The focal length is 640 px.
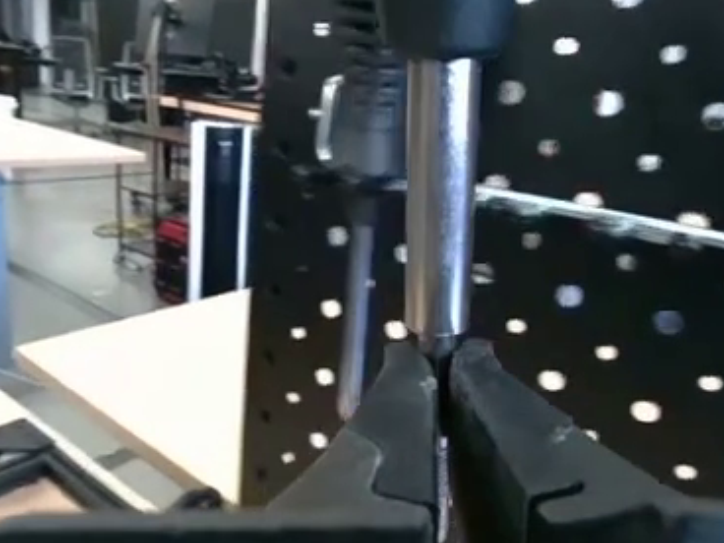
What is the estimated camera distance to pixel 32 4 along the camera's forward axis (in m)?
4.162

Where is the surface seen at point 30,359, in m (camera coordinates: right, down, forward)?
(-0.421, 0.111, 0.813)

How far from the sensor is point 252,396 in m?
0.246

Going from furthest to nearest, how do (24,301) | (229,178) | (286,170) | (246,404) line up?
(24,301)
(229,178)
(246,404)
(286,170)

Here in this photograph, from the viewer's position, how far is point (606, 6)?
0.152m

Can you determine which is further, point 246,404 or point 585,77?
point 246,404

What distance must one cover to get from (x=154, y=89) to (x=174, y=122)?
24.8 centimetres

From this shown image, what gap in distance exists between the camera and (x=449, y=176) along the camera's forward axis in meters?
0.088

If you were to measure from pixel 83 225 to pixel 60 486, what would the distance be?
3.471 metres

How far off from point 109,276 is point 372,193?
3.090 meters

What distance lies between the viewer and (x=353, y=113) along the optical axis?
0.543 ft

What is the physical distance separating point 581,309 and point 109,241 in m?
3.661

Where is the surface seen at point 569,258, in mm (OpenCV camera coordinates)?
(55, -3, 168)

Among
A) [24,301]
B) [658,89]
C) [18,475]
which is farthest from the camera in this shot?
[24,301]

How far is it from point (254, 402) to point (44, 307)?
266.3 centimetres

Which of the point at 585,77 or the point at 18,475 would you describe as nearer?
the point at 585,77

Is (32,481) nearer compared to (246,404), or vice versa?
(246,404)

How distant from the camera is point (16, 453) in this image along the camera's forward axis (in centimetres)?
59.7

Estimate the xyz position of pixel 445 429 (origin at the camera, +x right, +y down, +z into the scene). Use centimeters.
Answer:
(1.2, 2.2, 9.0)

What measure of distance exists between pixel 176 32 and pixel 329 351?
4.045 m

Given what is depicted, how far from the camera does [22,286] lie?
9.166 ft

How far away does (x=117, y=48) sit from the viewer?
4.017 metres

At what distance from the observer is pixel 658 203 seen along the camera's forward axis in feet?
0.500
